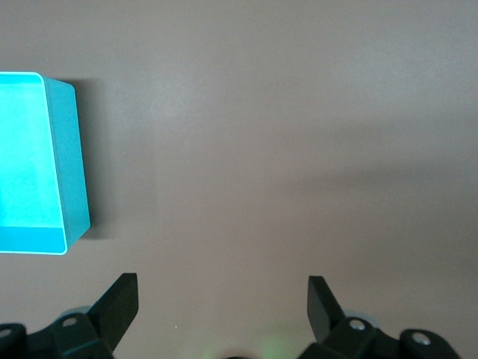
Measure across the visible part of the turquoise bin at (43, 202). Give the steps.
Actual size ≈ 31.8 cm
Edges: (45, 77), (45, 253)
Size in the image = 253 - 77 = 176 px
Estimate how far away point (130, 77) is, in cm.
55.3
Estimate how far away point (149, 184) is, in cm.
60.1
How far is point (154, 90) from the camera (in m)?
0.556
